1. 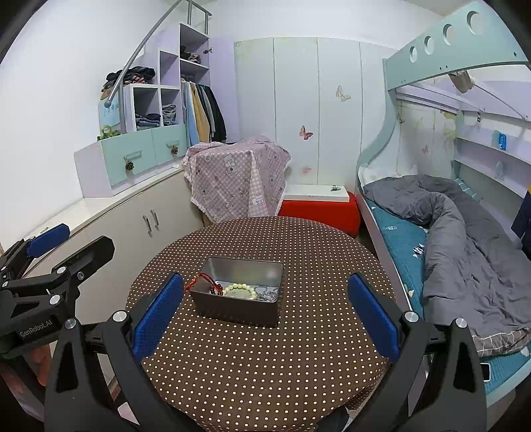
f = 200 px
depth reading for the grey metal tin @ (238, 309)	28.7 cm
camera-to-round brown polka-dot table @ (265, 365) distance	23.6 cm
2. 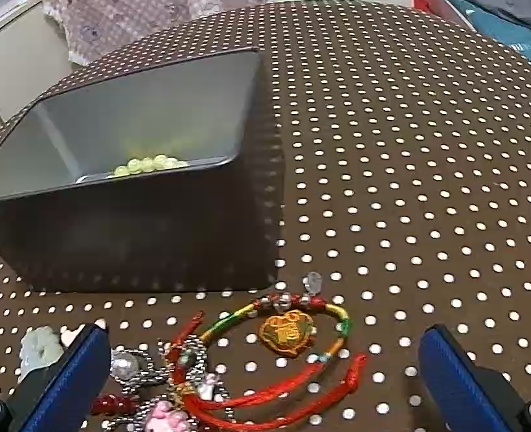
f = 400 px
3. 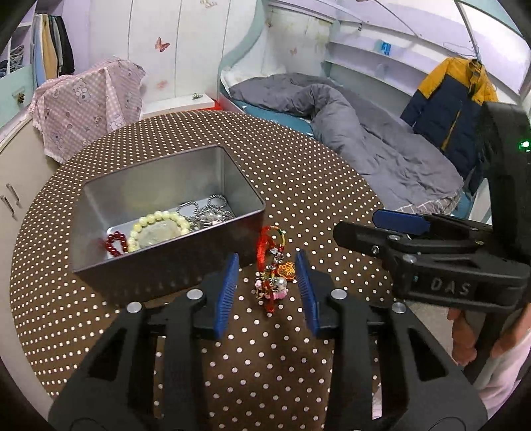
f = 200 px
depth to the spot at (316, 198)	25.1 cm
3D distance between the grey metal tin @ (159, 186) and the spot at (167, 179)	1.0 cm
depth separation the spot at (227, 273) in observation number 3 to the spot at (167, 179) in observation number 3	8.7 cm
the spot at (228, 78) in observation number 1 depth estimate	151.0 cm
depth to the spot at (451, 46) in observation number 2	29.4 cm
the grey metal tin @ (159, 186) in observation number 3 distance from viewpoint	17.9 cm
